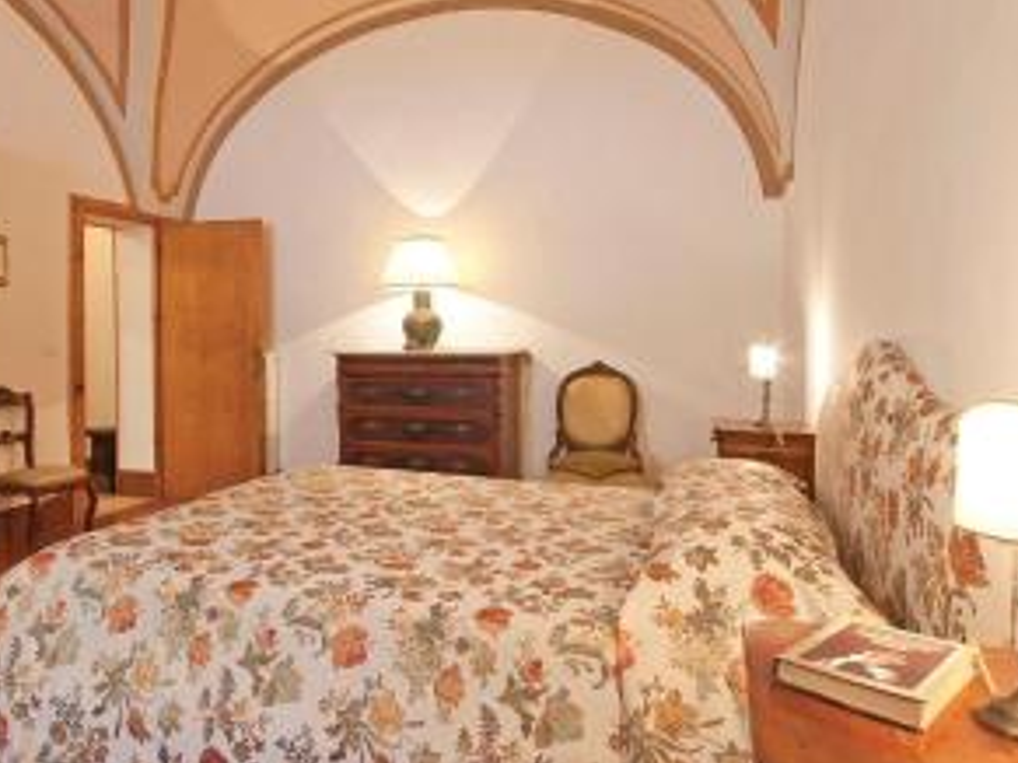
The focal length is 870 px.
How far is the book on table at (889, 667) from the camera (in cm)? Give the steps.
Edge pixels: (793, 643), (958, 696)
Physical size ≈ 22.7 cm
Size in the image = √((958 - 793)² + (696 - 643)²) = 173 px
Depth = focal length · physical size / size in the image = 870 · 22.7 / 173 = 114.2 cm
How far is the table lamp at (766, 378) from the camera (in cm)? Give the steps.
Edge pixels: (764, 341), (764, 426)
Physical size ≈ 39.3 cm
Size in the image = 426 - 341 = 85 px
Depth = focal length · physical size / size in the image = 870 · 39.3 / 85 = 402.2 cm
